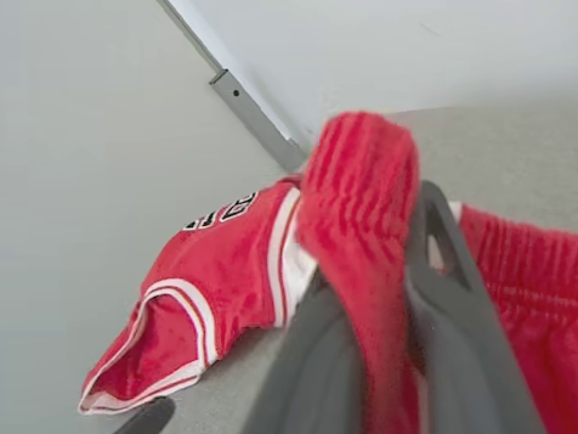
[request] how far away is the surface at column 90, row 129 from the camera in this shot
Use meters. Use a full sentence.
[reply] The surface at column 90, row 129 appears at a camera distance of 1.020 meters.
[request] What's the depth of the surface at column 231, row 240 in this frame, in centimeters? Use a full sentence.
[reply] From the lens, the surface at column 231, row 240 is about 48.8 centimeters away.
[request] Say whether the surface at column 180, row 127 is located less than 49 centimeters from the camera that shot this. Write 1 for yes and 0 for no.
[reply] 0
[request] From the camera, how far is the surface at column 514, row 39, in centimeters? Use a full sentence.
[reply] The camera is separated from the surface at column 514, row 39 by 59.8 centimeters.
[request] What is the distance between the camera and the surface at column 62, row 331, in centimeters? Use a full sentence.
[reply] The range from the camera to the surface at column 62, row 331 is 105.0 centimeters.
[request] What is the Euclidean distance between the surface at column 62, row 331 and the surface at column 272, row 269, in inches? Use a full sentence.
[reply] The segment joining the surface at column 62, row 331 and the surface at column 272, row 269 has a length of 27.5 inches.
